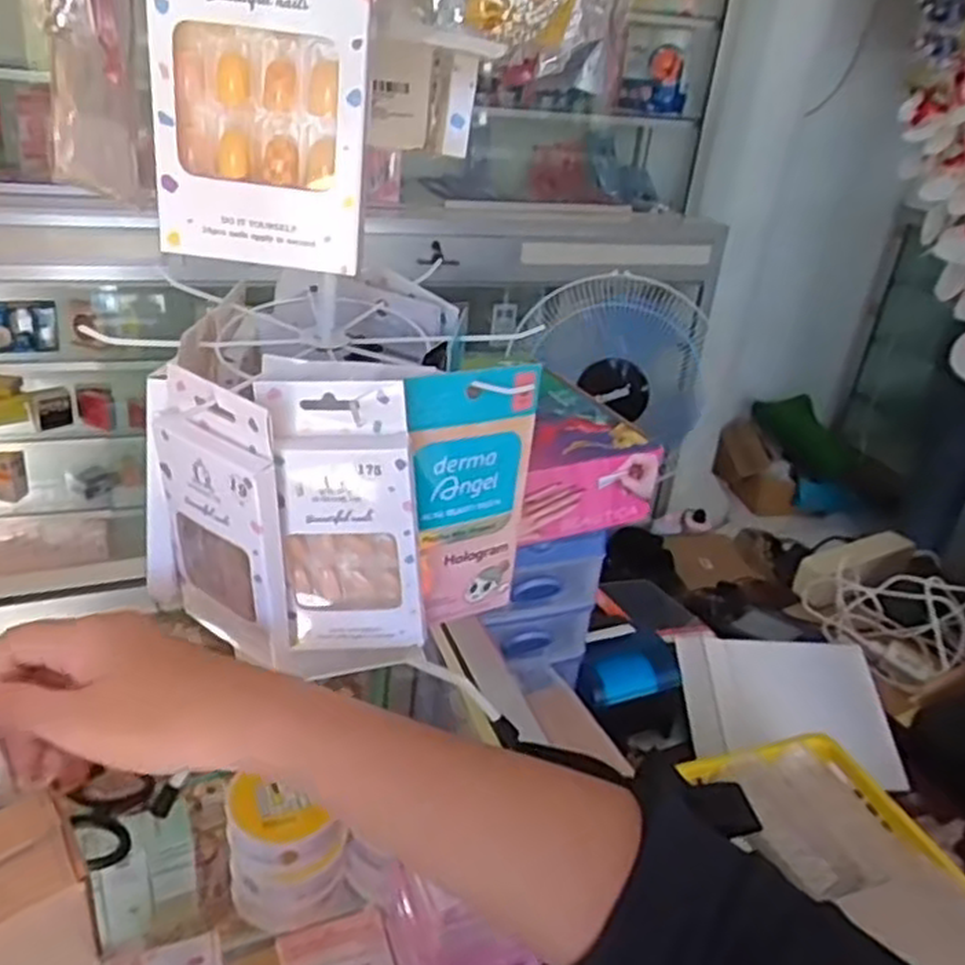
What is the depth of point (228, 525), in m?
0.373
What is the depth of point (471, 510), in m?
0.408
